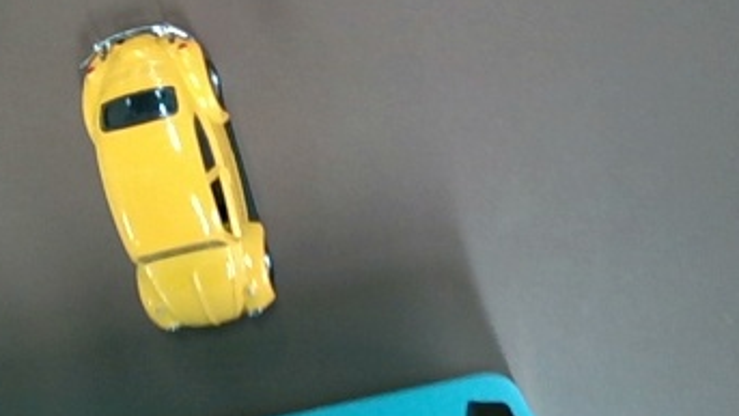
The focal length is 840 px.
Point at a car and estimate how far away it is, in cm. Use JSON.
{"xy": [175, 208], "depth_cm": 27.1}
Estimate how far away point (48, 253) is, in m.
0.31
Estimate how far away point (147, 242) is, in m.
0.27
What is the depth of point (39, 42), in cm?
29.3
